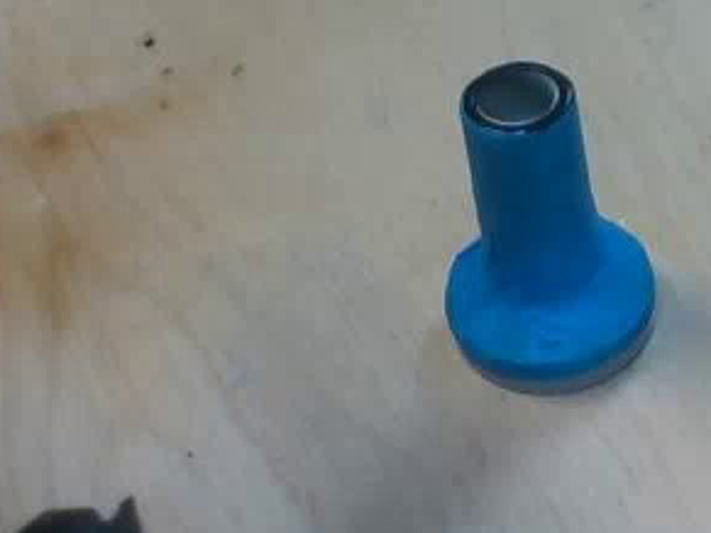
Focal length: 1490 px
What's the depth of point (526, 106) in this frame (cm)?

31 centimeters.

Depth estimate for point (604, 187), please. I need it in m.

0.39 meters.

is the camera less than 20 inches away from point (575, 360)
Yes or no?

Yes.

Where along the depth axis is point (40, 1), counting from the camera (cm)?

51 centimeters.

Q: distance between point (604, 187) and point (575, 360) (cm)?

7 centimeters.

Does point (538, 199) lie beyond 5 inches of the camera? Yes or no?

Yes.

